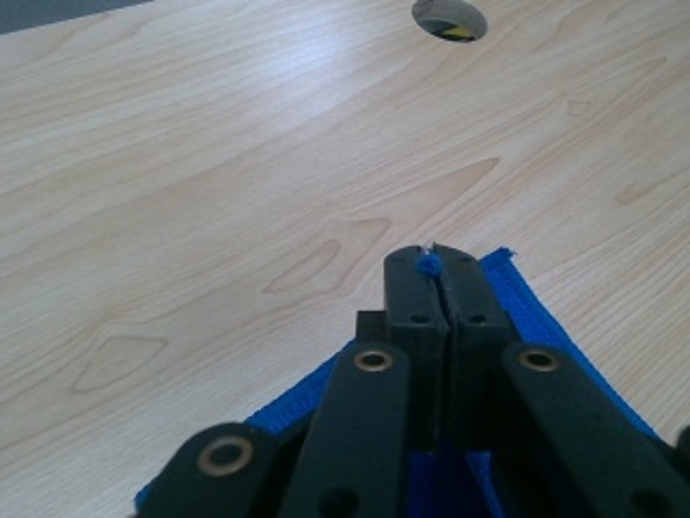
Range to point 606,29?
[1] 106.1 cm
[2] 196.8 cm
[3] 57.2 cm
[4] 30.9 cm
4
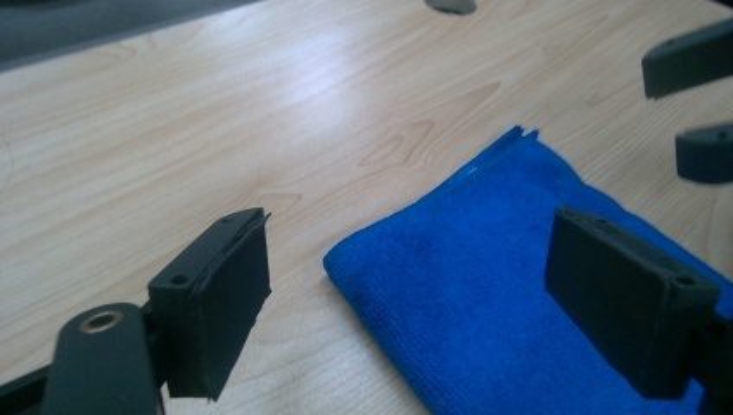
Range to the cloth at 484,286?
[1] 32.9 cm
[2] 16.7 cm
2
